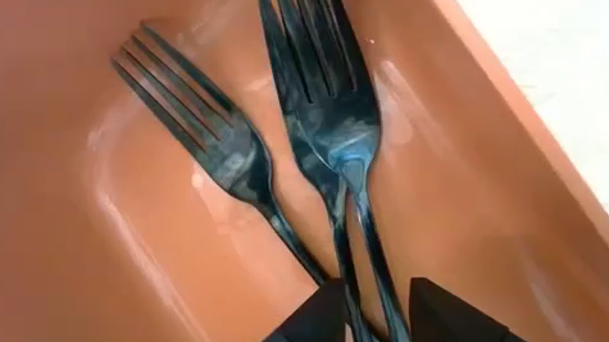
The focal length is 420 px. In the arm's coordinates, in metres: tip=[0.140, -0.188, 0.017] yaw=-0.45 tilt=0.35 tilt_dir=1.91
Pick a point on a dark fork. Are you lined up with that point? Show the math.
Dark fork: at (203, 119)
Spot straight below the gripper: (387, 276)
Gap right in the image ~ -0.060 m
Gap up in the image ~ 0.050 m
Image right, in the arm's axes = (cos(yaw), sin(yaw)) = (cos(-0.45), sin(-0.45)) = (0.900, -0.435)
Image up, in the arm's axes = (-sin(yaw), cos(yaw)) = (0.435, 0.900)
Move = gap right * image right + gap up * image up = -0.060 * (0.900, -0.435) + 0.050 * (0.435, 0.900) = (-0.032, 0.071) m
Target = tip + move = (0.140, -0.188) + (-0.032, 0.071) = (0.108, -0.117) m
Distance to move = sqrt((-0.032)**2 + 0.071**2) = 0.078 m
Lined up (within 0.02 m)? 0.078 >= 0.02, so no
